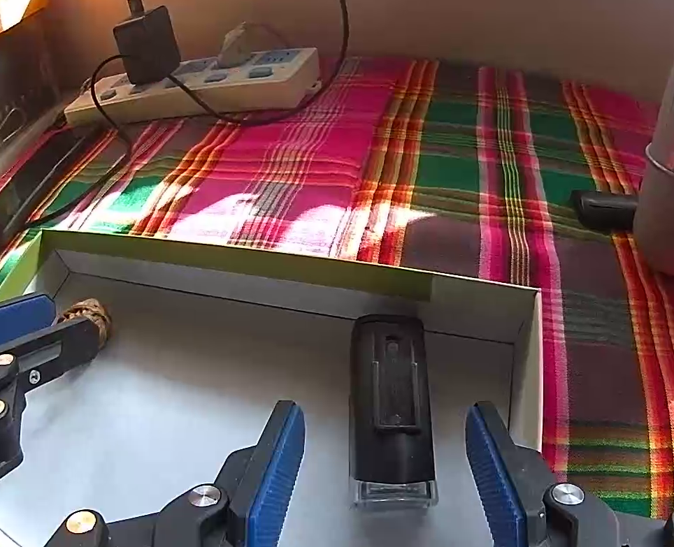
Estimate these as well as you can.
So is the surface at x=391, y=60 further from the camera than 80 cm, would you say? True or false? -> false
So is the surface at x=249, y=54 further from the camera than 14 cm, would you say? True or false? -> true
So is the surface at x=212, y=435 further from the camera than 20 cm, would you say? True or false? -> false
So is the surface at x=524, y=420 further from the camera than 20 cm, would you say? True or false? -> false
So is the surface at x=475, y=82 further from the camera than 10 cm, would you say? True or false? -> true
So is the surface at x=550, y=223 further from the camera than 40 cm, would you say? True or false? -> false
